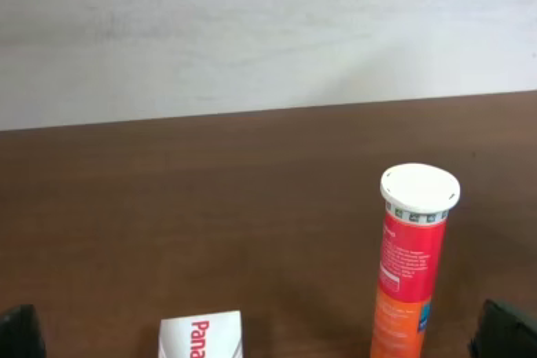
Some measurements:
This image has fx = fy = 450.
Which gripper side, left or right, should face the white cap at (419,187) for a sideways push, as the camera sees it? -> Right.
With pixel x increasing to the right, is the white cap at (419,187)'s x-coordinate minus the image centre's x positive or negative? -> Positive.
